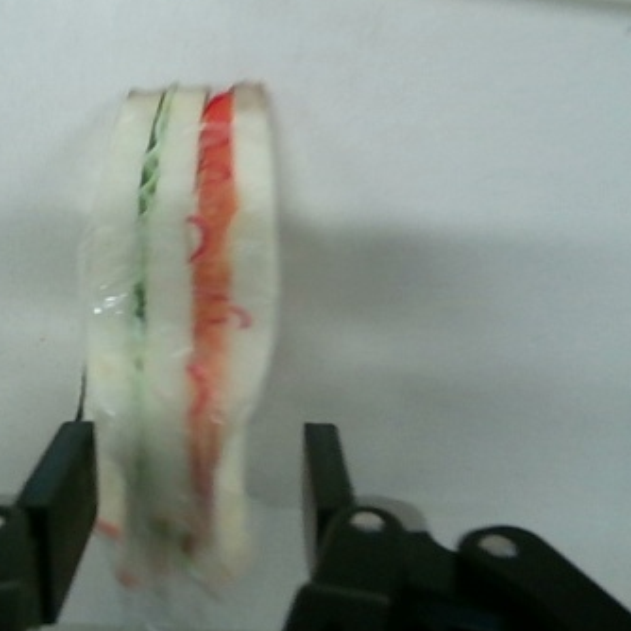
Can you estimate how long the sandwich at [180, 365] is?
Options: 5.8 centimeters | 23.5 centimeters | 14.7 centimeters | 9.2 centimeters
14.7 centimeters
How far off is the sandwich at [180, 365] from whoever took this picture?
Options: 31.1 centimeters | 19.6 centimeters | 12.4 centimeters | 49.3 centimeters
19.6 centimeters
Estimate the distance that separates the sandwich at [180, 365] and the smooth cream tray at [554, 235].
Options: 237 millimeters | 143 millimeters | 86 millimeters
143 millimeters
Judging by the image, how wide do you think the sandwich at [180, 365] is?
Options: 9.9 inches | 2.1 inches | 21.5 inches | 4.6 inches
2.1 inches
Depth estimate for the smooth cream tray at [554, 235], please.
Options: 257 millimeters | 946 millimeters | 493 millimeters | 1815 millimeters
257 millimeters
